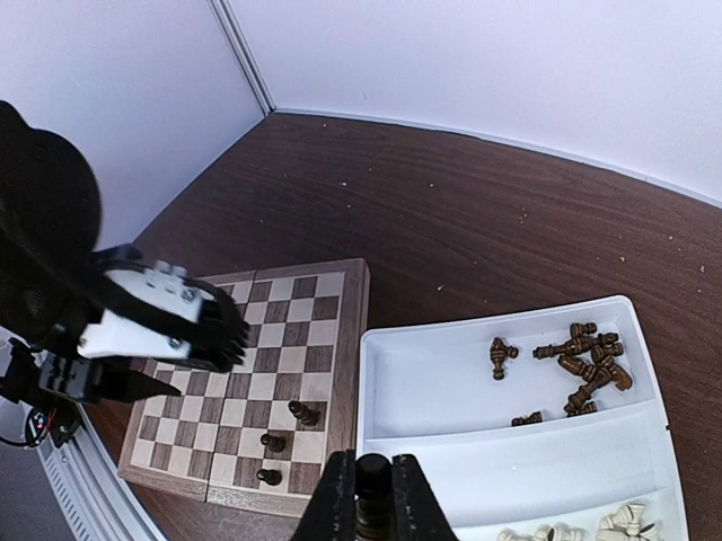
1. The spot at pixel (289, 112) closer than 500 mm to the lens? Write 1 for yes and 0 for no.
0
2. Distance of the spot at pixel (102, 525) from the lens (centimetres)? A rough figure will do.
32 cm
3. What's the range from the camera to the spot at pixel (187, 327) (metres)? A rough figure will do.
0.17 m
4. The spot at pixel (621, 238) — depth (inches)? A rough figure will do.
16 in
